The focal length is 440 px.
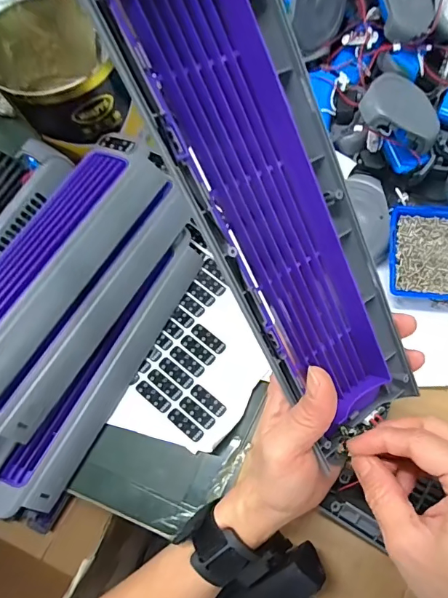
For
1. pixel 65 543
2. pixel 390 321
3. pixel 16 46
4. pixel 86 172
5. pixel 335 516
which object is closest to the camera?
pixel 390 321

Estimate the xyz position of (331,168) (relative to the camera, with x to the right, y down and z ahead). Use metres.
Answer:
(0.059, -0.065, 0.238)

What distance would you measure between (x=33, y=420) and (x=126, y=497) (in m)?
0.096

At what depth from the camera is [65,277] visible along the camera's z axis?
1.297 feet

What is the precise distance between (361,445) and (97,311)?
10.37 inches

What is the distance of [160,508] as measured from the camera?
1.217 feet

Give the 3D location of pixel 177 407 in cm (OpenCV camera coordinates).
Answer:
(-3.9, 10.4, 40.3)

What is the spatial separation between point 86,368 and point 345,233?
261 millimetres

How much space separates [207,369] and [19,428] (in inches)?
6.05

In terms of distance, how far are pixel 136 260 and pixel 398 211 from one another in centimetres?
24.1

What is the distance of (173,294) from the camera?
1.472 feet

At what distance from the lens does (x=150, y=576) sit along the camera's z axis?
26.7 centimetres

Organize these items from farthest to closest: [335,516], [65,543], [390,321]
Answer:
[65,543] → [335,516] → [390,321]

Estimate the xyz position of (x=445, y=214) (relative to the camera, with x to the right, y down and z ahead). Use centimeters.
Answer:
(20.7, -7.6, 39.2)

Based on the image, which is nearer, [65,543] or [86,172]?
[86,172]

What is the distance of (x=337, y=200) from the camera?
0.779 feet

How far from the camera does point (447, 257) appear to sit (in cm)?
37.7

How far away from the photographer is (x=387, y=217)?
1.309 feet

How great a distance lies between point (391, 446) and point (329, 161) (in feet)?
0.506

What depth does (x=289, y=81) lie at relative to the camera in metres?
0.236

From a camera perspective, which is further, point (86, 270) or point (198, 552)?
point (86, 270)

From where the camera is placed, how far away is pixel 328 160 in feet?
0.781

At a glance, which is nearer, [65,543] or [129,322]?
[129,322]
